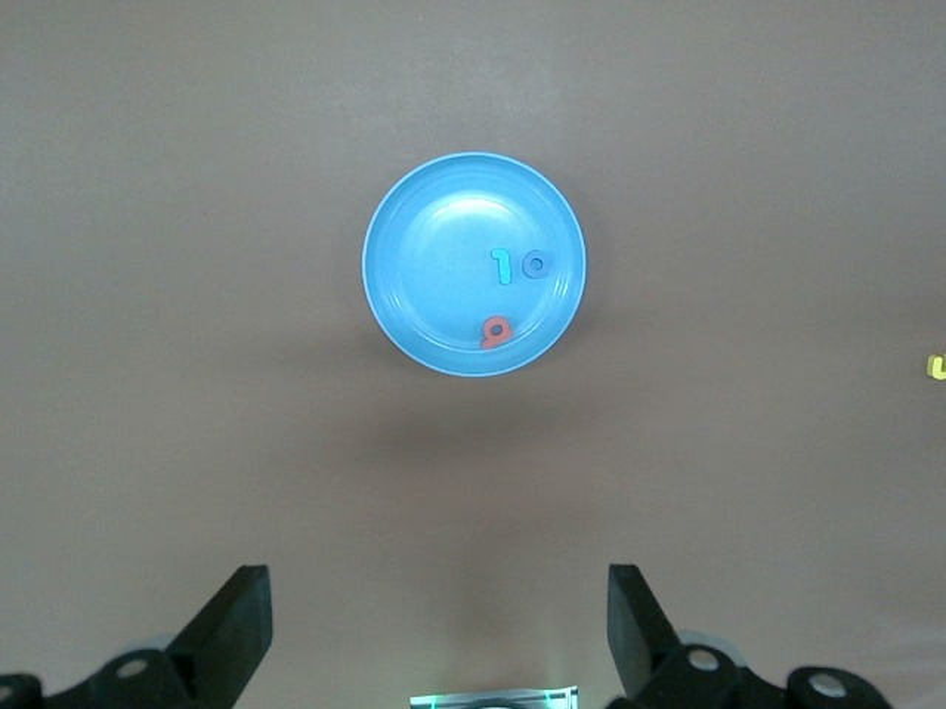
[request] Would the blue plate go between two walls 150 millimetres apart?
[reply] No.
